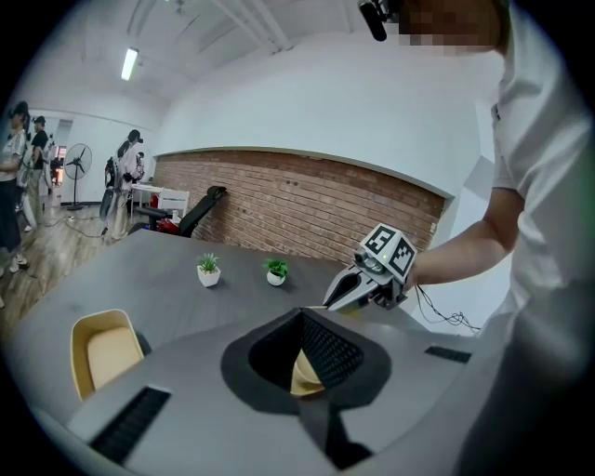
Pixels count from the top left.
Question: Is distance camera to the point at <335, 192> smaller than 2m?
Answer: Yes.

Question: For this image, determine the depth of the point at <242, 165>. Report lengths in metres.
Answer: 1.292m.

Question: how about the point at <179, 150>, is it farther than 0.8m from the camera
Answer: Yes.

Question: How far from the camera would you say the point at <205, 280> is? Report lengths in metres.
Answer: 0.339m.

